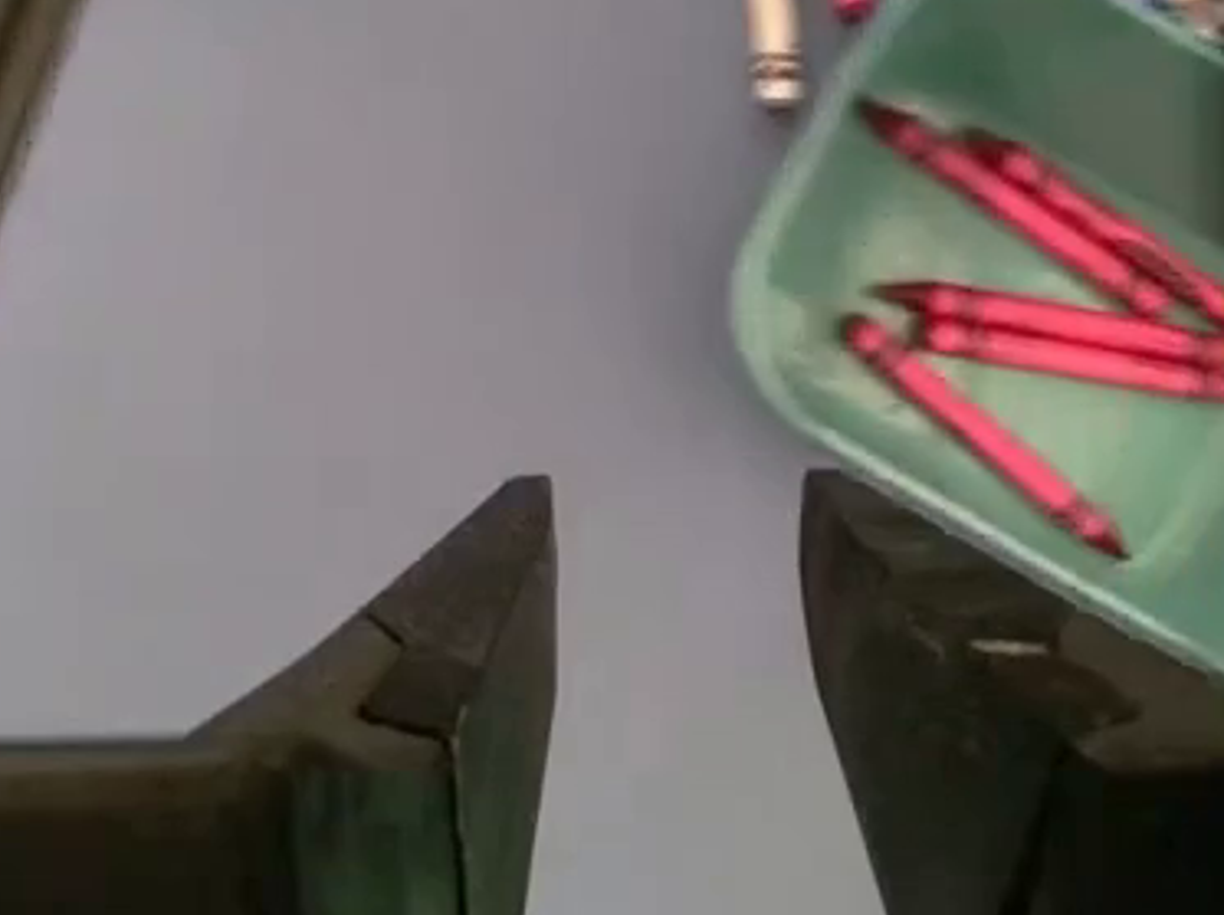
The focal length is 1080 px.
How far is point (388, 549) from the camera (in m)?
0.255
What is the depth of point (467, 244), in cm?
25.7
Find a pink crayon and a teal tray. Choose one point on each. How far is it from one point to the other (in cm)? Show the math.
Pink crayon: at (1012, 460), depth ≈ 25.6 cm
Teal tray: at (1005, 47), depth ≈ 23.2 cm
Offset across the image ≈ 9.3 cm
Depth offset = 25.6 − 23.2 = 2.4 cm
Total distance = √(offset across the image² + depth offset²) = √(9.3² + 2.4²) = 9.6 cm
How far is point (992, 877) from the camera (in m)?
0.068
